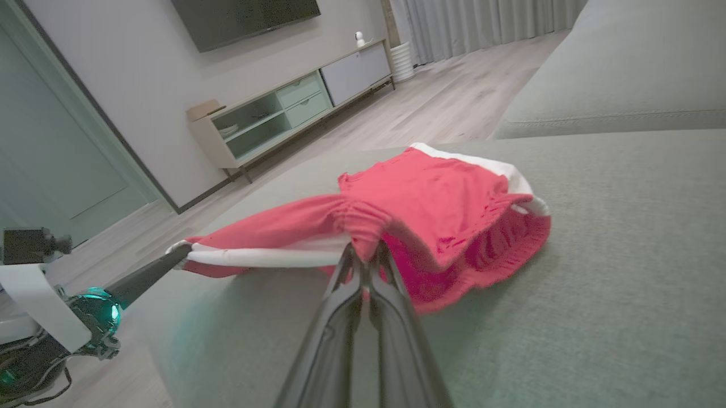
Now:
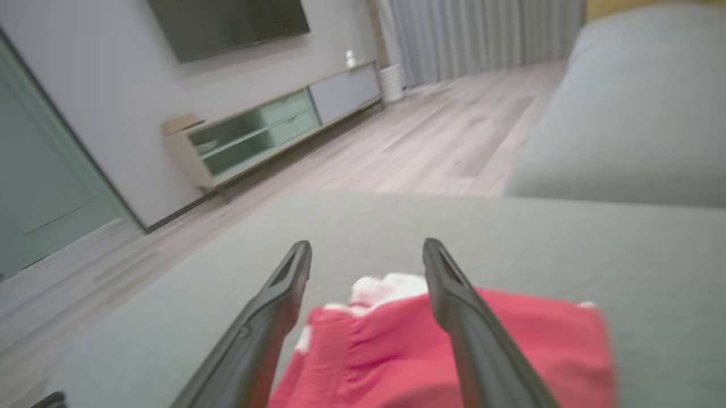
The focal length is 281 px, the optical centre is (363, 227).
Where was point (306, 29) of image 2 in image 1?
[316, 12]
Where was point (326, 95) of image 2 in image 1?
[338, 76]
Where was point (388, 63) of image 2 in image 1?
[398, 42]
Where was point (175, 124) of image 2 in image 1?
[199, 110]
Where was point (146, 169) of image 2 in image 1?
[175, 153]
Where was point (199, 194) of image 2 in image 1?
[224, 176]
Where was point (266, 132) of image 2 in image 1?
[283, 115]
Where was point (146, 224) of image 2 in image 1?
[178, 205]
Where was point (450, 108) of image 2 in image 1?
[459, 83]
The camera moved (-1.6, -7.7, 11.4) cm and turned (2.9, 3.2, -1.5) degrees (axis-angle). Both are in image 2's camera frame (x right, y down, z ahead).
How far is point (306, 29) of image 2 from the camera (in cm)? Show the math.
In image 1: (316, 12)
Lens distortion: small
Without the rotation = (316, 12) rotated by (-2.9, -3.2, 1.5) degrees = (307, 30)
Disparity in x = 307 - 306 = 1 px, too small to triangulate
Estimated depth ~ 242.6 cm
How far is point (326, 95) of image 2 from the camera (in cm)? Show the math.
In image 1: (338, 76)
Lens distortion: small
Without the rotation = (338, 76) rotated by (-2.9, -3.2, 1.5) degrees = (327, 92)
Disparity in y = 92 - 95 = -3 px, too small to triangulate
Estimated depth ~ 232.3 cm
